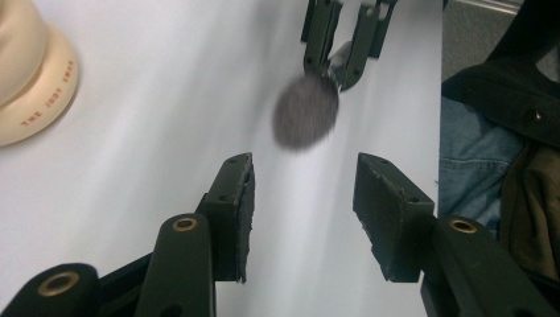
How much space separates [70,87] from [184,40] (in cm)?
8.9

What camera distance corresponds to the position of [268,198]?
19.4 cm

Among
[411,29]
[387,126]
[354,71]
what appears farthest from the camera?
[411,29]

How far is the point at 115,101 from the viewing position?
0.211 m

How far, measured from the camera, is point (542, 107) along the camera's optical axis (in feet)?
0.941

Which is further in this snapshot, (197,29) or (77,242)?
(197,29)

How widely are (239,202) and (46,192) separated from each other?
0.179m

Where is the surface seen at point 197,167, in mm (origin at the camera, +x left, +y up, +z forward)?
(57, -6, 198)

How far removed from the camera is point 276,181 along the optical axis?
19.8cm

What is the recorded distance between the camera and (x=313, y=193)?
0.197 metres

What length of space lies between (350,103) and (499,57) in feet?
1.075

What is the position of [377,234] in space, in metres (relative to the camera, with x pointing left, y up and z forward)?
(-0.029, -0.023, 0.086)

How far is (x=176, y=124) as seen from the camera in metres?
0.208

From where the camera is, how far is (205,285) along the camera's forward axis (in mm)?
53

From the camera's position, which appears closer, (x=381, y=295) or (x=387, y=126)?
(x=381, y=295)

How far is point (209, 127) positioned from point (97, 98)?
87mm

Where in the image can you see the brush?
(304, 111)

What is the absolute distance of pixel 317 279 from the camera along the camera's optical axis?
0.587 feet
